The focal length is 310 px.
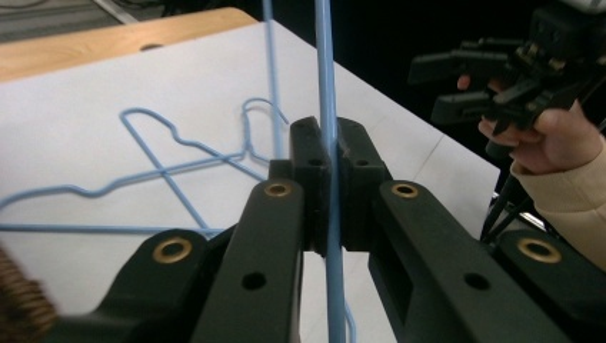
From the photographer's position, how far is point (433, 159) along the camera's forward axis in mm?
471

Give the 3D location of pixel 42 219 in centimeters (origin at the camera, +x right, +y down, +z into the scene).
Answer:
(-20.8, 3.8, 24.5)

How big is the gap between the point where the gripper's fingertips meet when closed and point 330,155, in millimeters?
8

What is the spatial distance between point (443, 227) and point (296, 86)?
44.8 cm

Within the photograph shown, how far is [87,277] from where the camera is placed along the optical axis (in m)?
0.229

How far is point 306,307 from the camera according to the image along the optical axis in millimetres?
266

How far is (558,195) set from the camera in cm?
31.4

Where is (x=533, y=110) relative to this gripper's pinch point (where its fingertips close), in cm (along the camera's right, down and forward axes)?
(17.1, -4.2, 12.6)

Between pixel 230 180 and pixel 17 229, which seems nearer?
pixel 17 229

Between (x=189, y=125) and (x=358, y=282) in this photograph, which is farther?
(x=189, y=125)

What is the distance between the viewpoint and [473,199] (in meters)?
0.438

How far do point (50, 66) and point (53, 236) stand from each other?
25.6 centimetres

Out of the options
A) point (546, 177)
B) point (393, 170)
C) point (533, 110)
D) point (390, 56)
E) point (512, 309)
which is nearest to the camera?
point (512, 309)

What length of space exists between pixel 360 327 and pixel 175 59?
1.344 ft

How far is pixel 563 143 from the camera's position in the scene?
11.09 inches

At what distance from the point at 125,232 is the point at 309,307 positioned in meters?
0.169

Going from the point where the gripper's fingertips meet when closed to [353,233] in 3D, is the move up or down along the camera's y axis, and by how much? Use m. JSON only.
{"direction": "down", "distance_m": 0.023}

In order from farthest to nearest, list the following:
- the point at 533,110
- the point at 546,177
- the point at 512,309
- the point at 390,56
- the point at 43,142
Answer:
the point at 390,56
the point at 546,177
the point at 43,142
the point at 533,110
the point at 512,309

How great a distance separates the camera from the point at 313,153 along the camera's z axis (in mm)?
93

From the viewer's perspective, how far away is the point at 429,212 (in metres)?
0.071

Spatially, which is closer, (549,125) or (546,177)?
(549,125)

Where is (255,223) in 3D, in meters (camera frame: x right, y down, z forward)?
(-0.010, 0.011, 0.068)

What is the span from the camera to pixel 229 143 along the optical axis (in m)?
0.363

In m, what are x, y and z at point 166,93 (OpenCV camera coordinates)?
(-0.170, -0.097, 0.385)

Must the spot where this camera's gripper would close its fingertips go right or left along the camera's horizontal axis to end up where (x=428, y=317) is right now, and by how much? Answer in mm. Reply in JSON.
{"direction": "right", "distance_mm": 18}

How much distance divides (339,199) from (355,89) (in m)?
0.471

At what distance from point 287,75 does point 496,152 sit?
31.7 centimetres
